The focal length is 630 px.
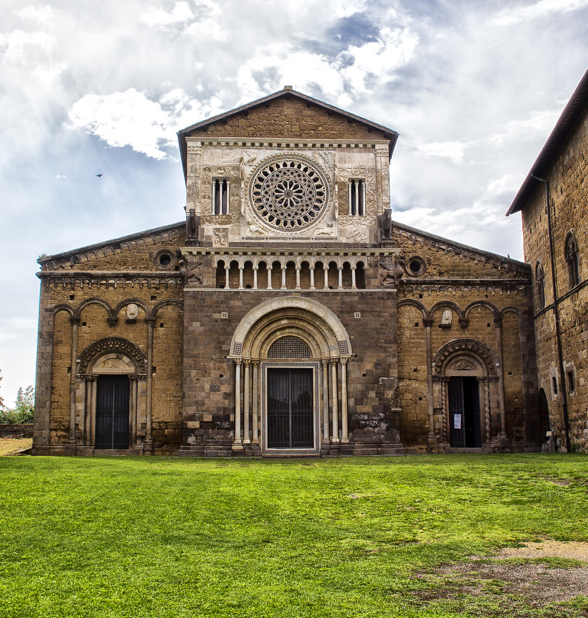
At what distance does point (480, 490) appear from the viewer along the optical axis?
13.9 meters

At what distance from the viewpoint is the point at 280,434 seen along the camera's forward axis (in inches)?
964

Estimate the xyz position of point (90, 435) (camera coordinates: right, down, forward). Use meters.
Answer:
(-8.10, 5.04, 24.84)

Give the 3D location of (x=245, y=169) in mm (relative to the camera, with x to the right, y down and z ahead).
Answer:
(-2008, -5743, 25625)

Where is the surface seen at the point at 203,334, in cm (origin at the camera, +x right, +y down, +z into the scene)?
(-349, 98, 2400)

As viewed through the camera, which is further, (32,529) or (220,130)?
(220,130)

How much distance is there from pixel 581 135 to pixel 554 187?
10.5ft

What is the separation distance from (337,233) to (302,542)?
55.8ft

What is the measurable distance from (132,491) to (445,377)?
15.4 metres

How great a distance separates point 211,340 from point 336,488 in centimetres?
1078

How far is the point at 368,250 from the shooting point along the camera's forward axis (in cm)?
2466

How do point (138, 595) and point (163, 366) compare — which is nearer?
point (138, 595)

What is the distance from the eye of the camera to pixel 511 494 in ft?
43.9

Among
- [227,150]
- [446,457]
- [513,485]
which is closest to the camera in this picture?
[513,485]

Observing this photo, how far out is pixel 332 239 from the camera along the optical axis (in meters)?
25.2

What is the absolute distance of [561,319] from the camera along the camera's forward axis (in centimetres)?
2275

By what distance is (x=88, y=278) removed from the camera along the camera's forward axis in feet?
83.5

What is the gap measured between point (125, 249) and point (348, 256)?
366 inches

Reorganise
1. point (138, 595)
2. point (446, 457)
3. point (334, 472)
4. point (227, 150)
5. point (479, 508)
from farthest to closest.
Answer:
point (227, 150), point (446, 457), point (334, 472), point (479, 508), point (138, 595)

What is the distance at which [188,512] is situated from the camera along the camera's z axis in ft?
38.4

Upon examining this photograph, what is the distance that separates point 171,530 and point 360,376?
567 inches

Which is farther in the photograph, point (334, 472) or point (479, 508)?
point (334, 472)

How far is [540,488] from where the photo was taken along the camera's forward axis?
1365 cm
